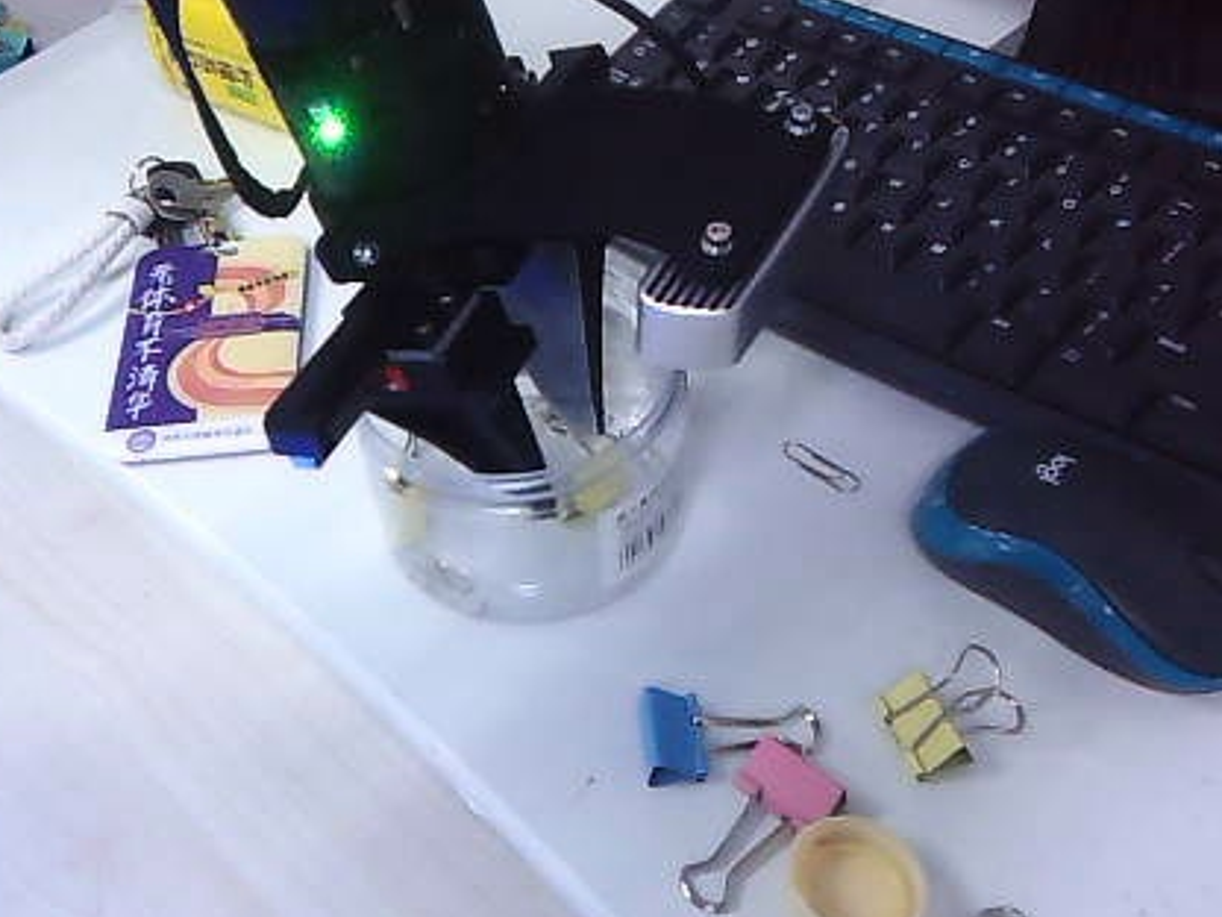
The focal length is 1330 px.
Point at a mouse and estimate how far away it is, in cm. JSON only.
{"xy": [1147, 574], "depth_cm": 35.3}
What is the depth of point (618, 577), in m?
0.41
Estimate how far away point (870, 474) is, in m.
0.42
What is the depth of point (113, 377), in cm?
49.8
